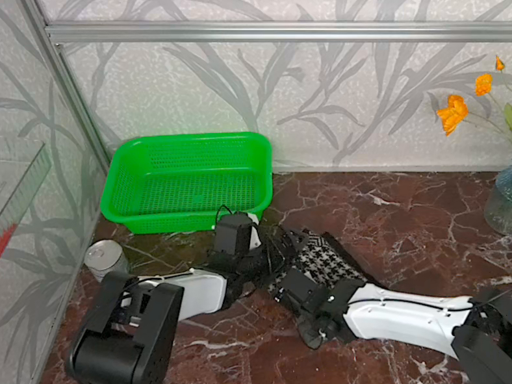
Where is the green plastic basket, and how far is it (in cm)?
(152, 182), 120.7 cm
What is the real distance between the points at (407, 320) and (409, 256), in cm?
49.1
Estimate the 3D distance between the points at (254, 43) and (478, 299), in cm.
72.0
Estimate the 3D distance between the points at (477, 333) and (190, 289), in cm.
36.1
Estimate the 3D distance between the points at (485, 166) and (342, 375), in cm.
70.4
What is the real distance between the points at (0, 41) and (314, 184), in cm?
70.4
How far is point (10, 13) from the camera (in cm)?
88.5
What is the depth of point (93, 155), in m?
1.186
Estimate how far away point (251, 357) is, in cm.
92.1
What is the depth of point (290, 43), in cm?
101.3
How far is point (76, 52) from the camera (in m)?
1.015
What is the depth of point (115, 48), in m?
1.007
